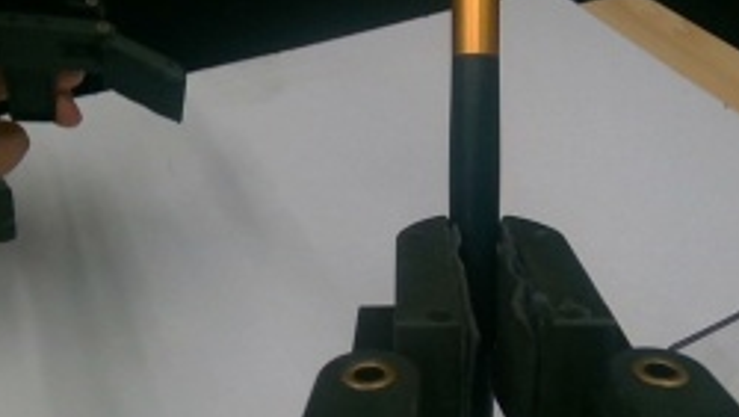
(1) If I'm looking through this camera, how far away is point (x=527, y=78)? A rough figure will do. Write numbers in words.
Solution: Forty-five centimetres
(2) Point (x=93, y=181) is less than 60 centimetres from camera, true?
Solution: Yes
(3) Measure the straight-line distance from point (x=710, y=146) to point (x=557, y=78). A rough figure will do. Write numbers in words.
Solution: Eleven centimetres
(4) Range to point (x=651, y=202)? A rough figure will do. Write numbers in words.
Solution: Thirty-five centimetres
